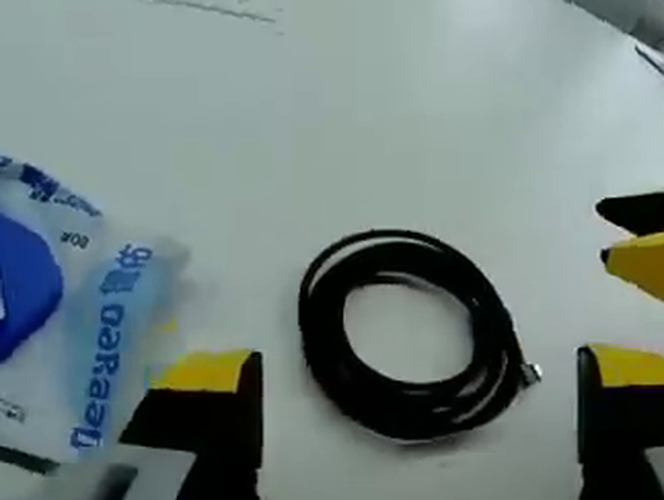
From the camera's viewpoint, is the spot at x=523, y=474 closer in than the spot at x=146, y=118? Reply YES or NO. -> YES
Depth order question: does the spot at x=438, y=400 come after the spot at x=551, y=245 going away from the camera? Reply YES or NO. -> NO
is the spot at x=274, y=439 further away than 0.1 meters from cam
Reply YES or NO. -> YES
Give me the depth of the spot at x=153, y=122. [m] Round it. -> Estimated at 0.24 meters.
What is the distance between the camera and the spot at x=144, y=134 in m? Round it. -> The spot at x=144, y=134 sits about 0.23 meters away.
Estimate how far the spot at x=153, y=122 lies from the spot at x=144, y=134 in the physical scene. [m] Round it. -> Around 0.01 meters, point to point.
